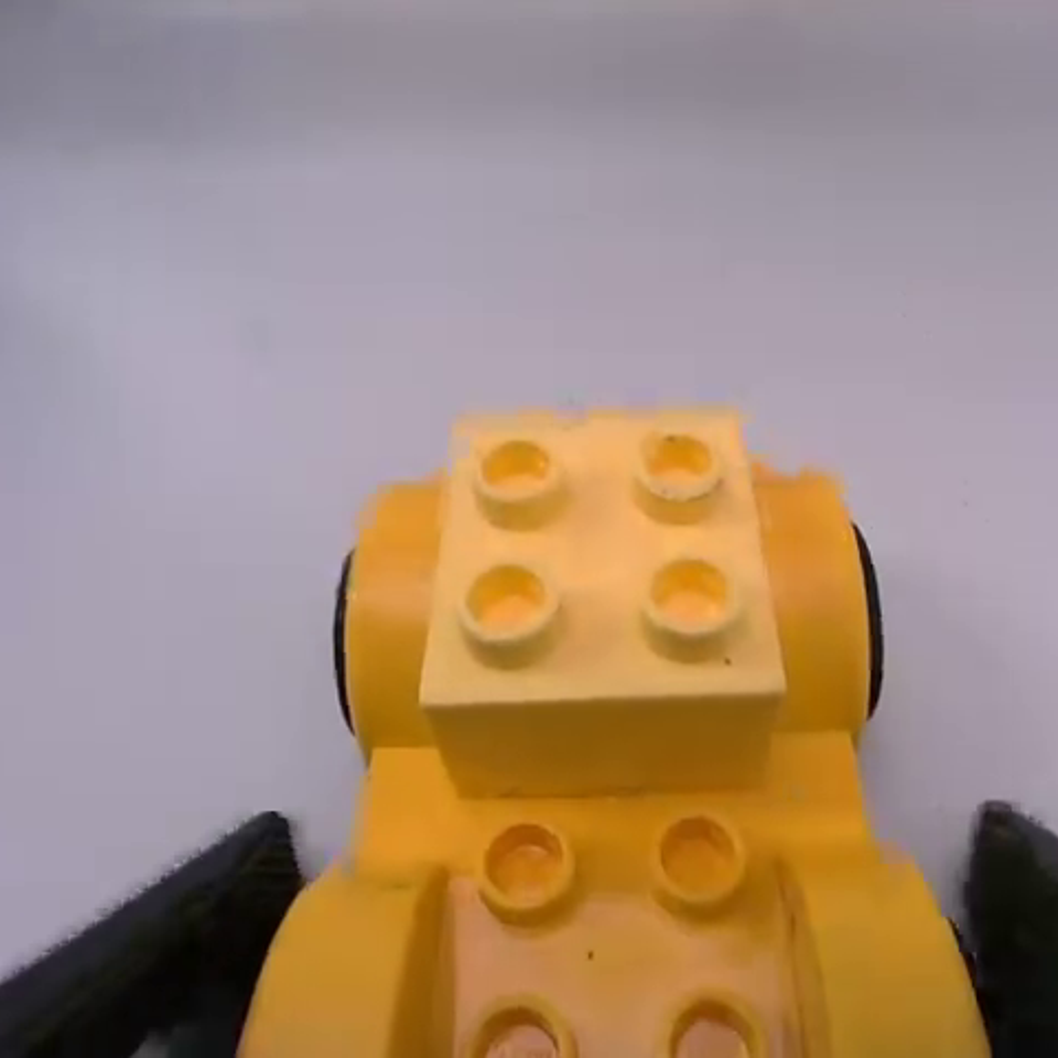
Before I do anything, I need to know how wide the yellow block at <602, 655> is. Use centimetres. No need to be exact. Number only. 3
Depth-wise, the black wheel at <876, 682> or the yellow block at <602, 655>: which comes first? yellow block
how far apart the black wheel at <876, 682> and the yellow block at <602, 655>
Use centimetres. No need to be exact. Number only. 4
